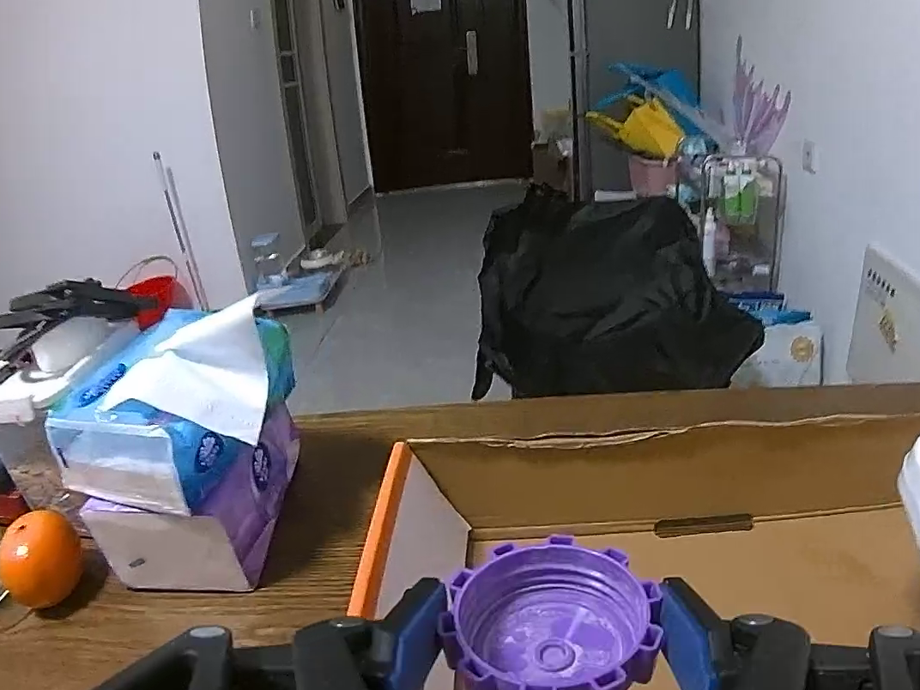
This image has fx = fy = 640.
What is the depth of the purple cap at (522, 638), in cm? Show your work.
Physical size: about 4.5 cm
Edges: (445, 649), (656, 620)
Size in the image = sqrt((656 - 445)^2 + (649 - 620)^2) = 213 px
Distance = focal length * physical size / size in the image = 640 * 4.5 / 213 = 13.5 cm
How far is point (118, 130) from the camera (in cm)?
194.3
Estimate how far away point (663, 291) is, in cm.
138.3
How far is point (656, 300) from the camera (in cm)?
138.5
